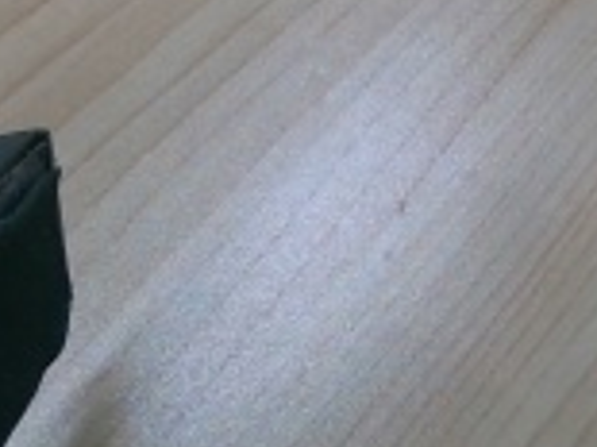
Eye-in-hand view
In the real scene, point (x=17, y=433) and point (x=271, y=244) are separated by 0.05 meters, point to point.
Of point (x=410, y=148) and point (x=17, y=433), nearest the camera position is point (x=17, y=433).
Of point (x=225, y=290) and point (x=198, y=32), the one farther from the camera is point (x=198, y=32).
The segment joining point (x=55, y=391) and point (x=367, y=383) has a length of 0.04 meters.
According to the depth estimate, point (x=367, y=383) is 0.12 meters from the camera.
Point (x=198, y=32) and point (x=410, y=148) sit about 0.05 meters from each other.
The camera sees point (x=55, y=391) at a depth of 0.12 meters.
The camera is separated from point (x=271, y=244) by 0.14 meters.
